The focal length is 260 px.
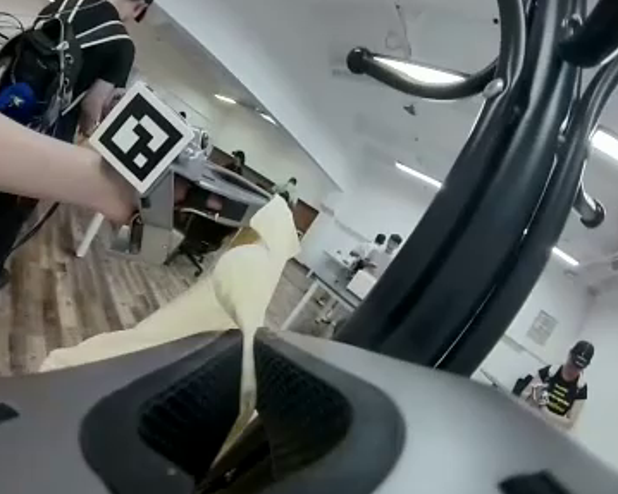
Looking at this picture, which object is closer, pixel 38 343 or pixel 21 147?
pixel 21 147

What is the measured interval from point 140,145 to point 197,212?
83 mm

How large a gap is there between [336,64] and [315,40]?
50.1 cm

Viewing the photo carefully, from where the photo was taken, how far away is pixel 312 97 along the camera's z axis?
12.646 feet

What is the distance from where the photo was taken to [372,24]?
244.4 centimetres

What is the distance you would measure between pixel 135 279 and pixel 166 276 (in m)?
0.390

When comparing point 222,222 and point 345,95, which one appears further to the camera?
point 345,95

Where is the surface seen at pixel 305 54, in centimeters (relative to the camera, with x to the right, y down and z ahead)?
(6.4, -281.0, 325.0)

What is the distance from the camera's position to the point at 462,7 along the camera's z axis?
1711mm

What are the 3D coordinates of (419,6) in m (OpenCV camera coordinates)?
(1.233, -2.284, 1.925)

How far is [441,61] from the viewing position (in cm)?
248.8

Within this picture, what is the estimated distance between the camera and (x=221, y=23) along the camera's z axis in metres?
2.109

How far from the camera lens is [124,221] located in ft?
0.681

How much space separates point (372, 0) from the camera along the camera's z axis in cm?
208.7

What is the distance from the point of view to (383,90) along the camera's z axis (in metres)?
3.587

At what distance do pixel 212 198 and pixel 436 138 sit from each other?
469.8cm

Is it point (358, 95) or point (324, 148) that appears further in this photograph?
point (324, 148)
